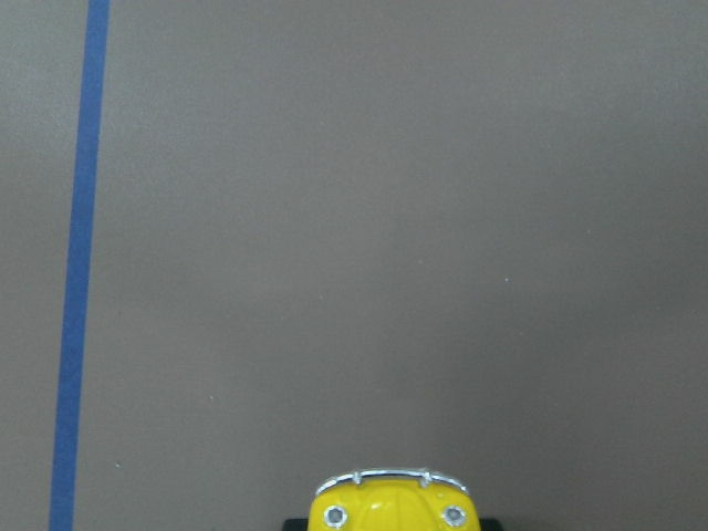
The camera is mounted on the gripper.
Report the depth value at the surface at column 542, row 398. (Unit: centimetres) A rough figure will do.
I'd say 20 centimetres.
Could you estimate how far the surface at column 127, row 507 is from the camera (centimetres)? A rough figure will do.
Roughly 21 centimetres from the viewpoint.
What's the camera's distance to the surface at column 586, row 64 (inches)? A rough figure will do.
Estimated at 9 inches.
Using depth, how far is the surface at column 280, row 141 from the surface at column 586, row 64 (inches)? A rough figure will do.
About 5 inches, straight-line.
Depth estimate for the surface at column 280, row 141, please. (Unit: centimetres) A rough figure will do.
About 22 centimetres.
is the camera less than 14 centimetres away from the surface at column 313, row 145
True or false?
false
